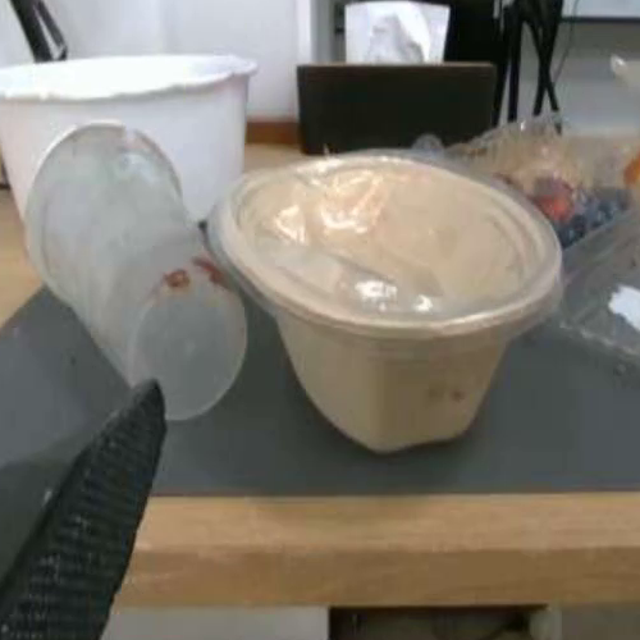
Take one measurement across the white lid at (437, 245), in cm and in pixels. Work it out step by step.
Physical size ≈ 15.2 cm
Edge pixels: (219, 245), (558, 245)
Size in the image = 558 − 219 = 339 px
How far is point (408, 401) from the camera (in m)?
0.270
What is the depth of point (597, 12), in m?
2.455
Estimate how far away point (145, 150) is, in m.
0.361
